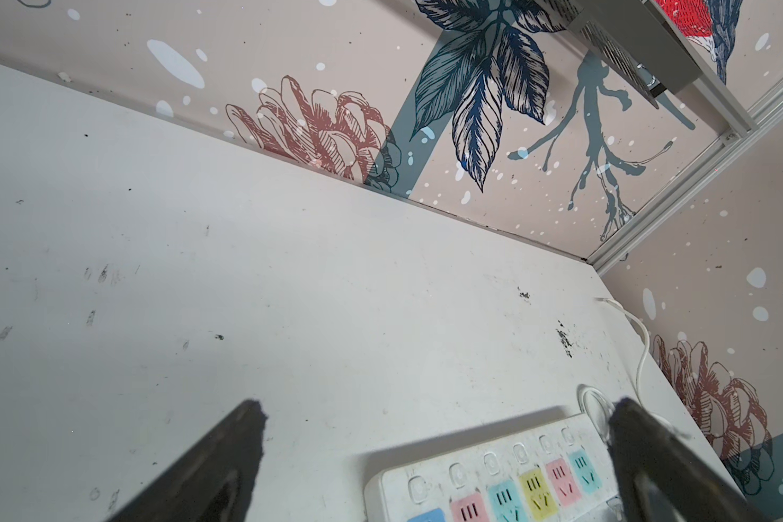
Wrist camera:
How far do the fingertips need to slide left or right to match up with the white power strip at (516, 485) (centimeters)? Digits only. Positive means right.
7.6
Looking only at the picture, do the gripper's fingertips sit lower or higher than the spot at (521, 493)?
higher
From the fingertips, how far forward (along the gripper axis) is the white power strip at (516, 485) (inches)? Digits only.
4.8
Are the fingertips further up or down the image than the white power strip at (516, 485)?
up
